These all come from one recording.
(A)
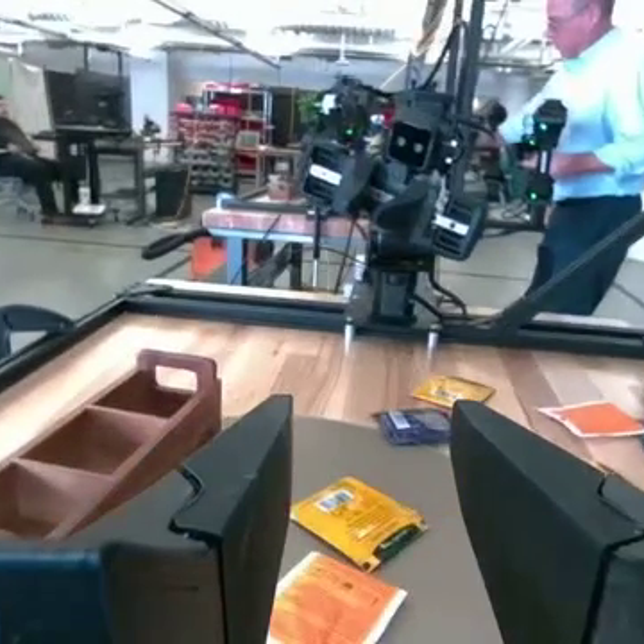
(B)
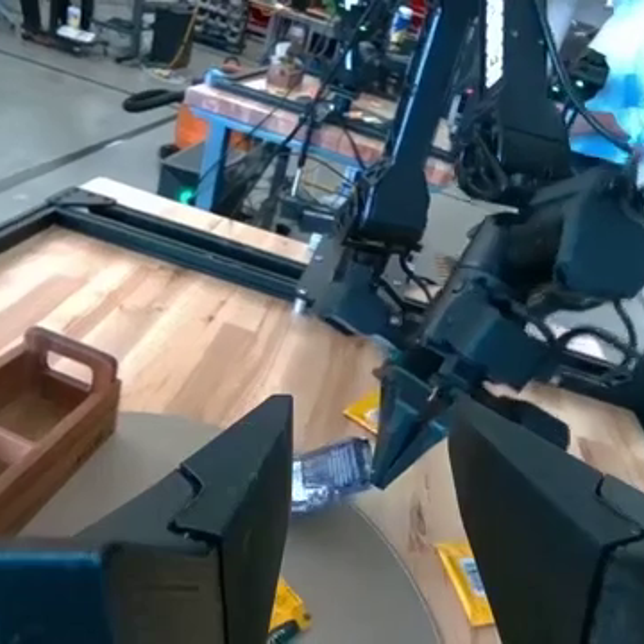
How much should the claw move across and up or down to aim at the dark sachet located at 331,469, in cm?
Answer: Left: 1.1cm, down: 17.6cm.
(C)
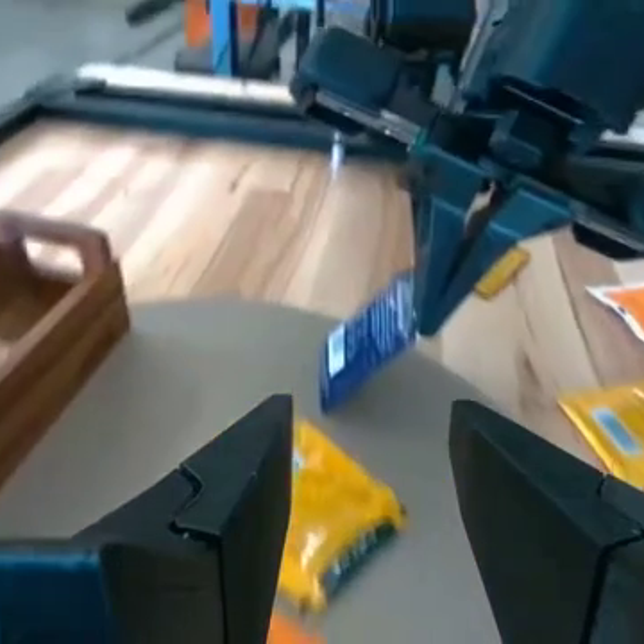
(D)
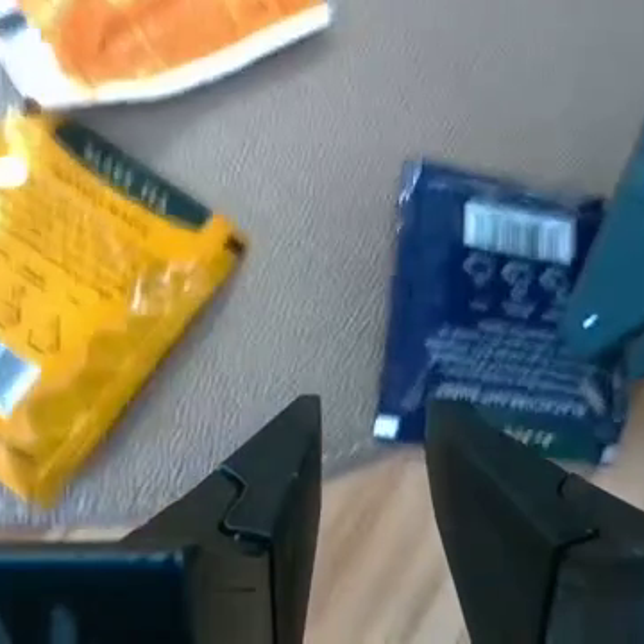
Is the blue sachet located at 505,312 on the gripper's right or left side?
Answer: Right.
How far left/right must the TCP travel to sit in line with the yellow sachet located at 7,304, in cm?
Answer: Left: 8.5cm.
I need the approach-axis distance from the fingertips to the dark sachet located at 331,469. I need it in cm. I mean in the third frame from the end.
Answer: 25.1cm.
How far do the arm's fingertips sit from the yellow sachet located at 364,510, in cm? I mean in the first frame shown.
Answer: 32.1cm.
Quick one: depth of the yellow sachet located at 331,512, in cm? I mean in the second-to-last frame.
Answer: 26.4cm.
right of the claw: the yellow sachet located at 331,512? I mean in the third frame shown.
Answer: No.
